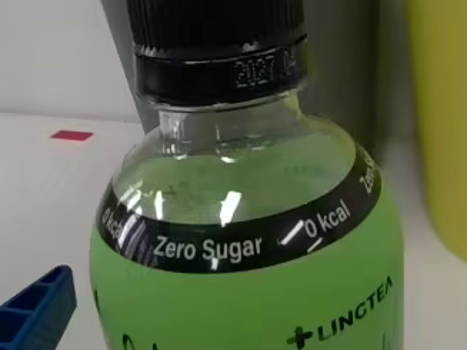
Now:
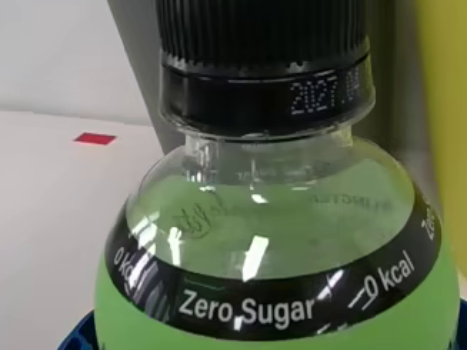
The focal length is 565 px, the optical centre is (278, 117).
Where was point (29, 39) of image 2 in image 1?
[7, 35]
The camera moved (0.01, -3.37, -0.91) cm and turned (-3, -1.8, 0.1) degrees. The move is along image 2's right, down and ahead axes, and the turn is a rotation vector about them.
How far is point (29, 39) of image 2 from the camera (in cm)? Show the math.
In image 1: (7, 35)
Lens distortion: small
With the camera's turn undone = (7, 35) rotated by (3, 1.8, -0.1) degrees = (26, 6)
Shift in y = 6 − 39 = -33 px
Pixels from centre = 6 − 117 = -111 px
Depth = (focal length × move down − pixels from centre × move ahead) ÷ shift = (565 × (-3.37) − (-111) × (-0.91)) ÷ (-33) = (-1904.05 − 101.01) ÷ (-33) = -2005.06 ÷ (-33) = 60.8 cm
